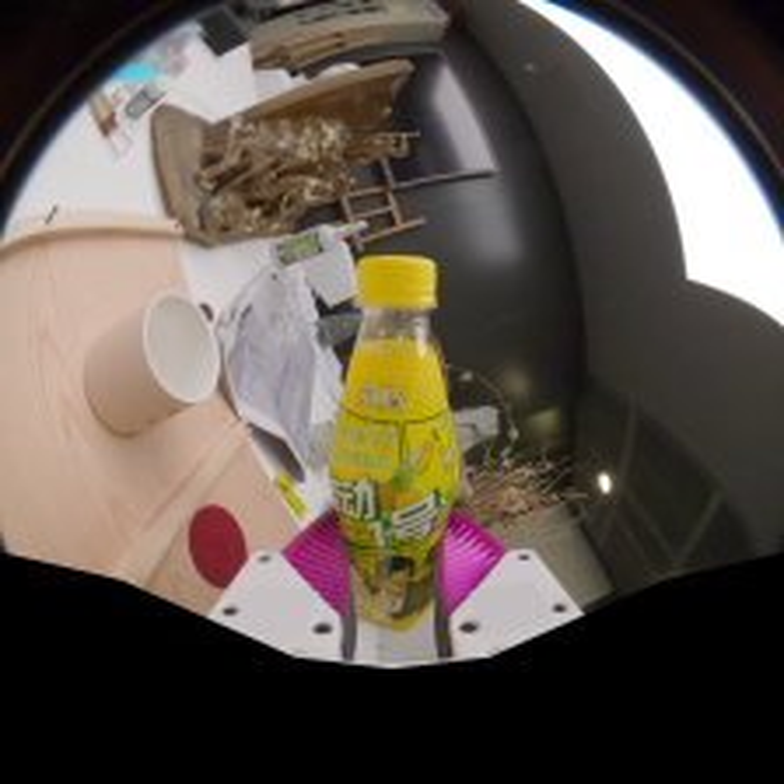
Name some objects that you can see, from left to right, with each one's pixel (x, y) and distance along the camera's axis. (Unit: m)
- dark red disc: [218, 547], 0.247 m
- yellow marker: [281, 484], 0.429 m
- white glue bottle: [292, 250], 0.615 m
- small wooden easel: [397, 225], 2.086 m

